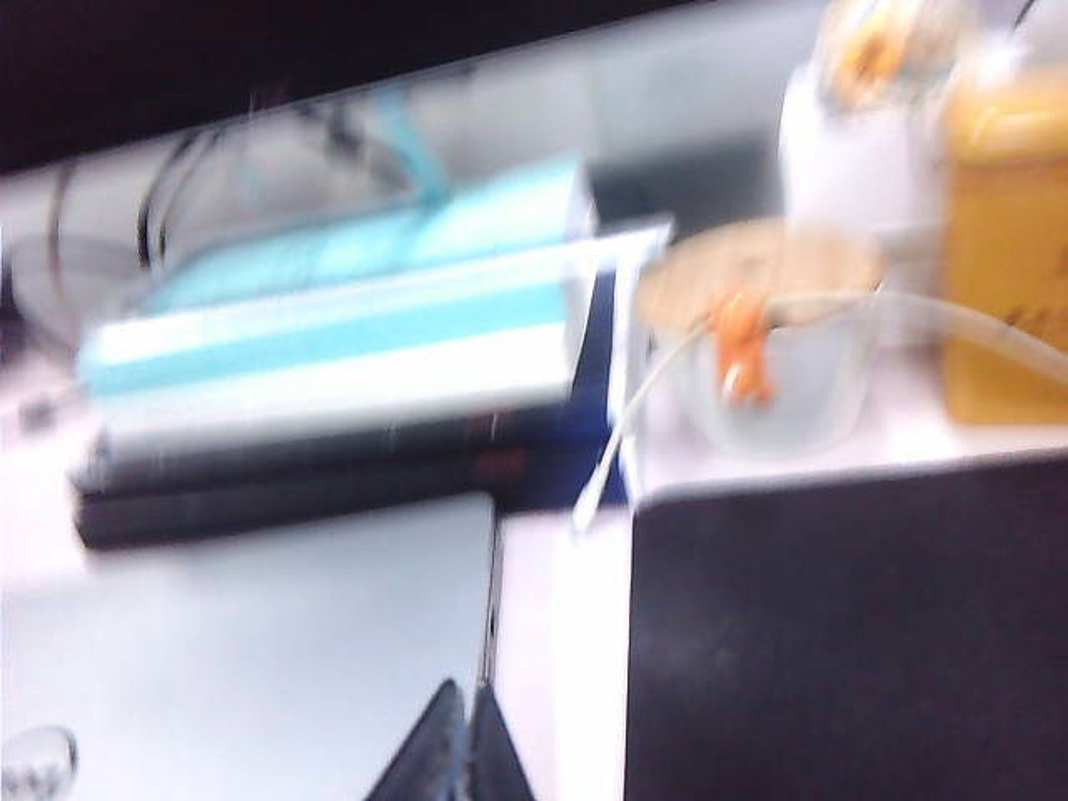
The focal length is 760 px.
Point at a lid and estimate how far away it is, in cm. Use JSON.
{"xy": [773, 257], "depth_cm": 33.3}
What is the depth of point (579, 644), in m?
0.280
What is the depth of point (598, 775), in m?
0.235
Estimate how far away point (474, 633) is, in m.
0.279
